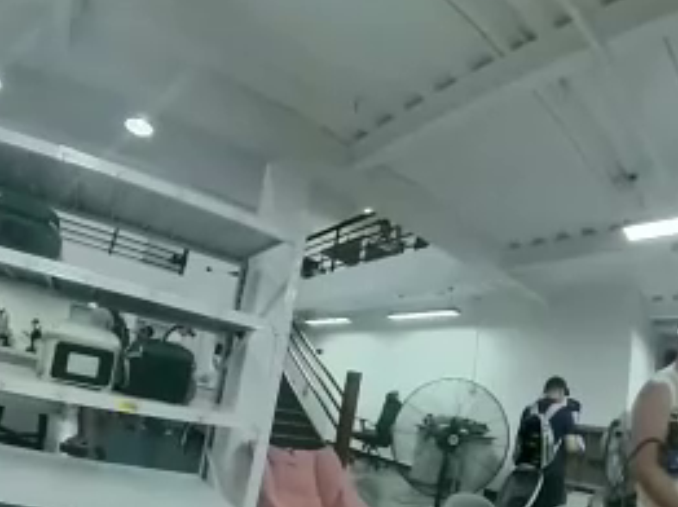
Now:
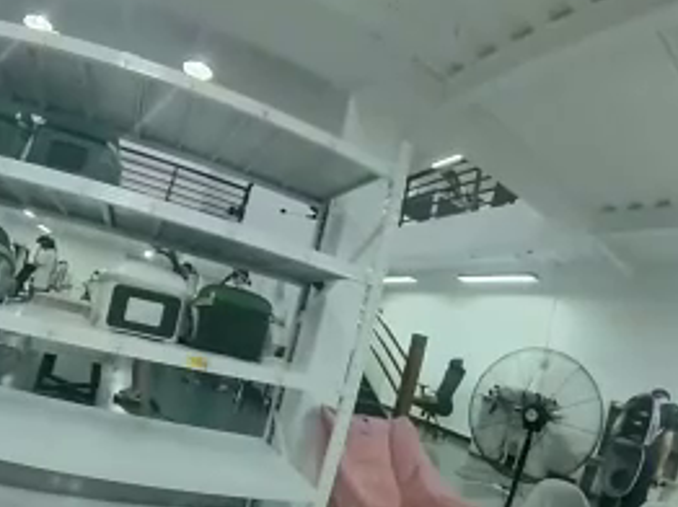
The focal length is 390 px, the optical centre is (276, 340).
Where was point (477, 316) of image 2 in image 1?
[410, 351]
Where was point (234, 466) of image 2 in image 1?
[171, 499]
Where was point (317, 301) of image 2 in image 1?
[239, 349]
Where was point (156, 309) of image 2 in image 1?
[93, 362]
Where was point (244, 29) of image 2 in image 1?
[171, 108]
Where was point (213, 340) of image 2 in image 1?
[143, 387]
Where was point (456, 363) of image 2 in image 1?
[392, 396]
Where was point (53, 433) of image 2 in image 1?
[5, 475]
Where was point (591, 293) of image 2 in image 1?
[510, 322]
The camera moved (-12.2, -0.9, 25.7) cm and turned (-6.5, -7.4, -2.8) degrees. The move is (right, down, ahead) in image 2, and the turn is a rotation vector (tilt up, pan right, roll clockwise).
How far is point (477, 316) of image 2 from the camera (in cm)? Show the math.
Same point in image 1: (410, 351)
Lens distortion: too large to triangulate
Depth ≈ 540.2 cm
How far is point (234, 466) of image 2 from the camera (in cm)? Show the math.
Same point in image 1: (171, 499)
Lens distortion: too large to triangulate
Depth ≈ 149.3 cm
